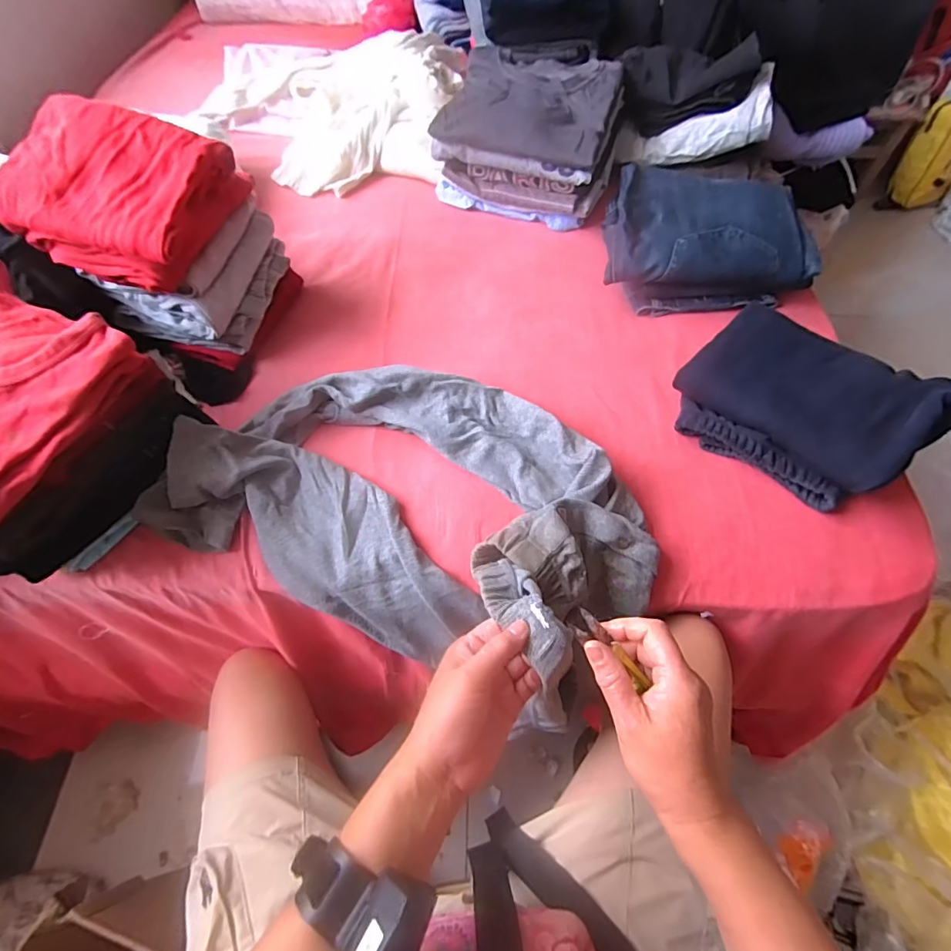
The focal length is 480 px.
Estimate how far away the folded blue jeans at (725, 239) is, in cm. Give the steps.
Endpoints: (603, 242), (815, 243)
Physical span: about 31.6 cm
Span in the image = sqrt((815 - 603)^2 + (243 - 242)^2) = 212 px
Distance from the camera = focal length * physical span / span in the image = 480 * 31.6 / 212 = 71.5 cm
